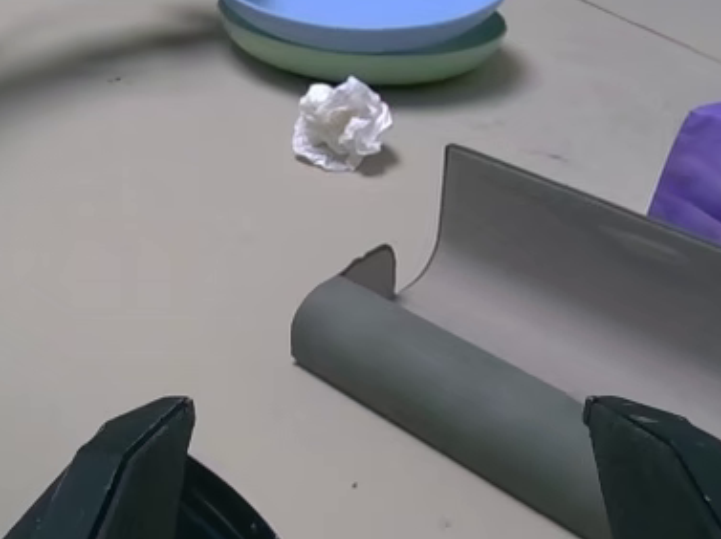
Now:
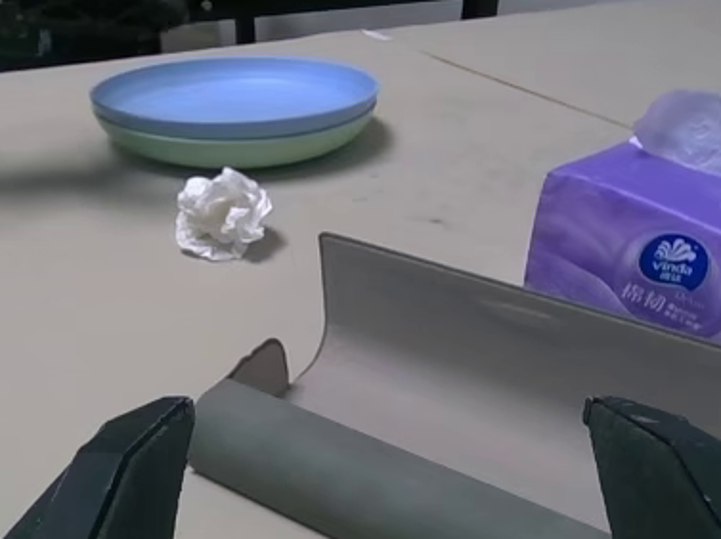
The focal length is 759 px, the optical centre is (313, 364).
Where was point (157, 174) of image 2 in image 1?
[279, 86]
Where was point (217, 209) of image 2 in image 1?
[337, 117]
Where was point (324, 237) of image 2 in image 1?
[450, 149]
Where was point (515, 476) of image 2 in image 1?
hidden
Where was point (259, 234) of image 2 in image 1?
[375, 148]
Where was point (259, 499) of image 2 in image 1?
[357, 397]
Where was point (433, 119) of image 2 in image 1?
[562, 56]
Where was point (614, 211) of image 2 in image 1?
out of view
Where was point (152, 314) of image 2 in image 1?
[263, 214]
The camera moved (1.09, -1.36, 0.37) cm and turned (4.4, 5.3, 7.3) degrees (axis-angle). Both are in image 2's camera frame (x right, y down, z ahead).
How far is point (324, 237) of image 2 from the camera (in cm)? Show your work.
In image 1: (450, 149)
Lens distortion: small
Corrected for the turn = (450, 149) rotated by (-4.4, -5.3, -7.3) degrees = (353, 202)
Disparity in y = 202 − 237 = -35 px
Pixels from centre = 202 − 364 = -162 px
Depth = (focal length × move down − pixels from centre × move ahead) / disparity = (759 × (-1.36) − (-162) × 0.37) / (-35) = (-1032.24 − (-59.94)) / (-35) = -972.3 / (-35) = 27.8 cm
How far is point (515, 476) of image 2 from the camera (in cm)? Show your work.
In image 1: hidden, so can't triangulate
Depth by eye ≈ 24.5 cm
